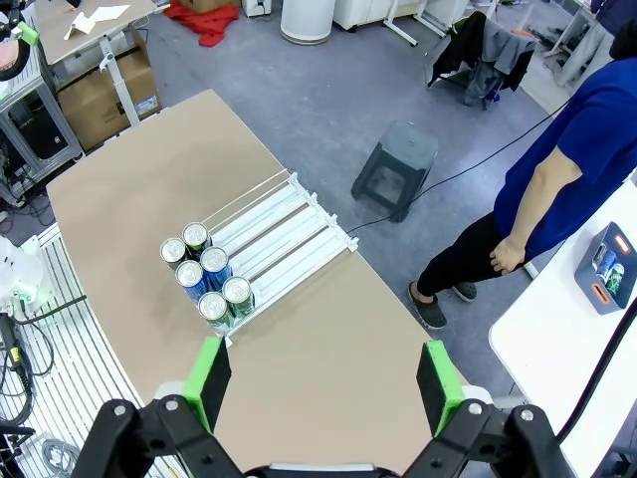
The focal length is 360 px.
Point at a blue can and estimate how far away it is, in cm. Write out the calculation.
Position in the image: (217, 269)
Endpoints: (204, 272), (228, 263)
Size in the image = sqrt((228 - 204)^2 + (272 - 263)^2) = 26 px
Actual size ≈ 5.1 cm
Depth = focal length * actual size / size in the image = 360 * 5.1 / 26 = 70.6 cm
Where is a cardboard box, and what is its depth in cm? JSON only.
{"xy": [90, 100], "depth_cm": 184.0}
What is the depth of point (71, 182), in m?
0.94
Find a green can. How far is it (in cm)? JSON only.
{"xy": [615, 278], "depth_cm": 72.6}
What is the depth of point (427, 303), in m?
1.62
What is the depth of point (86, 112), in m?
1.88
